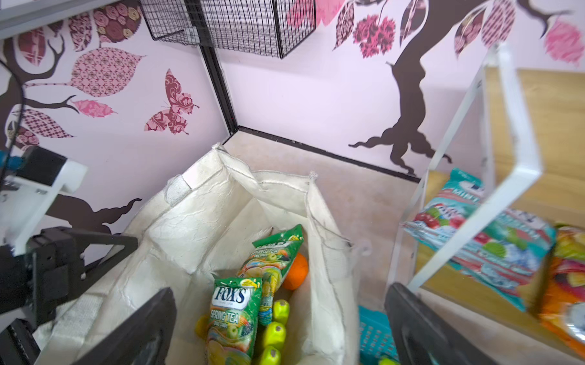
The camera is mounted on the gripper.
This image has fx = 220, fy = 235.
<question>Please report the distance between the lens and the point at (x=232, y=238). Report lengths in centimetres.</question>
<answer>approximately 42.4 centimetres</answer>
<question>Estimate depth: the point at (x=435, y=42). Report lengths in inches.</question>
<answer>approximately 16.6 inches</answer>
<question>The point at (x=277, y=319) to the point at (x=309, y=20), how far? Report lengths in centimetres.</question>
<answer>approximately 52.5 centimetres</answer>
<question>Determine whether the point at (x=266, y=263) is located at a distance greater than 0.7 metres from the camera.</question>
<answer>nope</answer>
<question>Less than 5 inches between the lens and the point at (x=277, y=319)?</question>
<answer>nope</answer>
